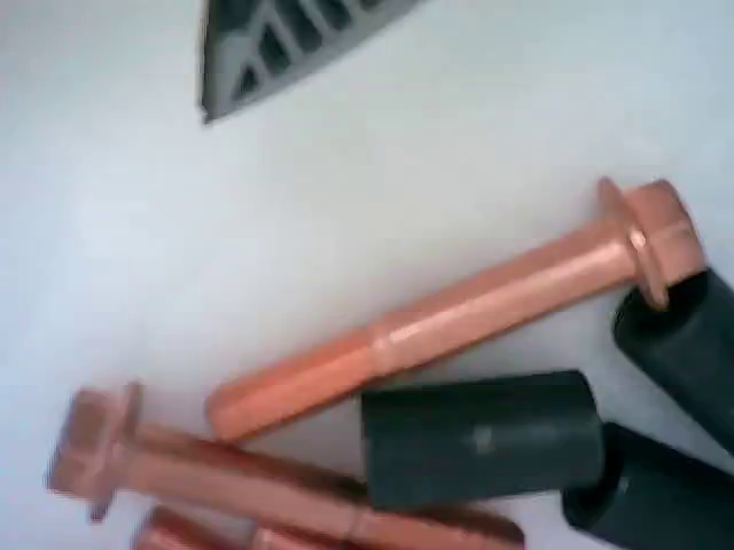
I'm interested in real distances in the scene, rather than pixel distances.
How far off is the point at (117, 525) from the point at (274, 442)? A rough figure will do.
0.05 meters
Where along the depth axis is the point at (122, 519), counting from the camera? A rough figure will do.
0.14 meters
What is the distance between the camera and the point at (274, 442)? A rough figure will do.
0.15 meters
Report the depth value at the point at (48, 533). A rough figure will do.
0.14 meters
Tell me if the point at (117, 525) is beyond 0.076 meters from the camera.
Yes
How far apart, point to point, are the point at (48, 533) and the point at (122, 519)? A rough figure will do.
0.02 meters
